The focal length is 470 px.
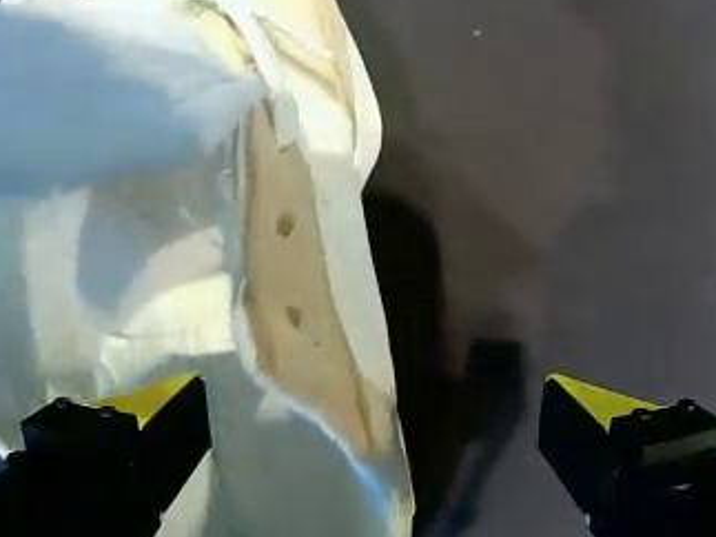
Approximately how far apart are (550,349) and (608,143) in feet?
0.297

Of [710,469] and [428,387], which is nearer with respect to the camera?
[710,469]

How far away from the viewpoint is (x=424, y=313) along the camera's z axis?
0.584 ft

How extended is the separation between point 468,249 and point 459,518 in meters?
0.122

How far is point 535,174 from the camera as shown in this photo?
0.173 metres

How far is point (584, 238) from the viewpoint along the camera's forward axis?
176mm

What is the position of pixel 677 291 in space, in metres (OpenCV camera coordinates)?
(0.146, 0.015, 0.179)

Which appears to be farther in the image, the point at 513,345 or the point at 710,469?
the point at 513,345

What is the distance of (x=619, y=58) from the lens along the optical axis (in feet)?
0.554

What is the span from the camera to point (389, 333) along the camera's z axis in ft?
0.587

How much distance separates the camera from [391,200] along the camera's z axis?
0.174 m

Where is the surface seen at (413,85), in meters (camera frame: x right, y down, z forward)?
(0.021, -0.070, 0.169)

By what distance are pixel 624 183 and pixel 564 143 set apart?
0.033m

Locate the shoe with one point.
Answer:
[236, 245]

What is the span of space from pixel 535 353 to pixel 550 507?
0.081 meters

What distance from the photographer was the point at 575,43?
6.62 inches

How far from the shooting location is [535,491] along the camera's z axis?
18.5 centimetres
